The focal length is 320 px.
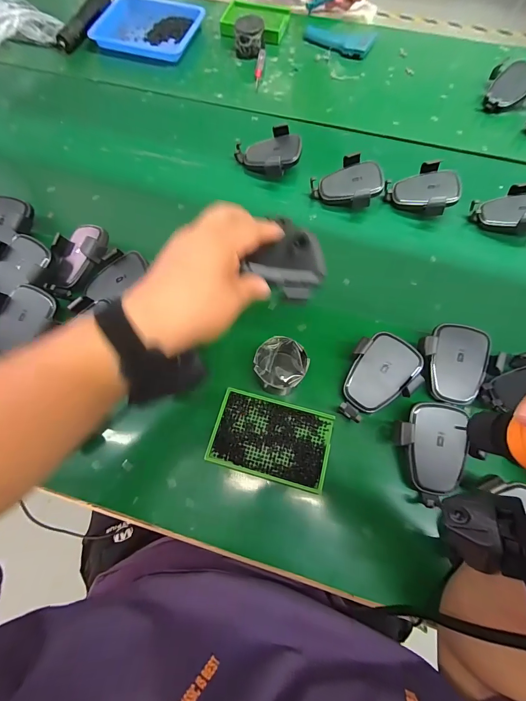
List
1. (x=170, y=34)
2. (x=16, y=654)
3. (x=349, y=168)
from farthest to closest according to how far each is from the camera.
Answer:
(x=170, y=34) → (x=349, y=168) → (x=16, y=654)

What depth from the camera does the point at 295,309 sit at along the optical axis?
49.5 cm

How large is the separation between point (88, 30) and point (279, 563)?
3.899 ft

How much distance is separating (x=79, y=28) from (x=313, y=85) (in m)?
0.544

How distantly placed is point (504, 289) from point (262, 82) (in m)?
0.634

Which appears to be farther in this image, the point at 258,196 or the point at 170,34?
the point at 170,34

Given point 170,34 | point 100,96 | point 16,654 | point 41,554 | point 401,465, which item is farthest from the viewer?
point 170,34

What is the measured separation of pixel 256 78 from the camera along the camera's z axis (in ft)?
2.248

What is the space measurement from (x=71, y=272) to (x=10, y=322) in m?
0.105

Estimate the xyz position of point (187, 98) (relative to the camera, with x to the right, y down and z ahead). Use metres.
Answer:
(-0.154, -0.513, 0.658)

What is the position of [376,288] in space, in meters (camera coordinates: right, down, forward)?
(0.175, -0.093, 0.487)

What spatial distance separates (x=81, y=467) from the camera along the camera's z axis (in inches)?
14.43

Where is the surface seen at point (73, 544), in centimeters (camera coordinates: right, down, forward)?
(-27.9, 28.8, 45.8)

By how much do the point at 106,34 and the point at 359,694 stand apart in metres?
1.163

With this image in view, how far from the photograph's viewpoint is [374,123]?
630mm

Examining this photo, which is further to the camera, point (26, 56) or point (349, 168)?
point (26, 56)

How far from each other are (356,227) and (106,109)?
55.8 cm

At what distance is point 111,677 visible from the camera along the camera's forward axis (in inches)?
6.65

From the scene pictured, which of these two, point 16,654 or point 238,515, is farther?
point 238,515

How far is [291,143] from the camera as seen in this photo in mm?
562

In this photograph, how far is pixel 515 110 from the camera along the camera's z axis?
639 millimetres

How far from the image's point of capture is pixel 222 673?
203 mm

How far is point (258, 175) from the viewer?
0.581 m
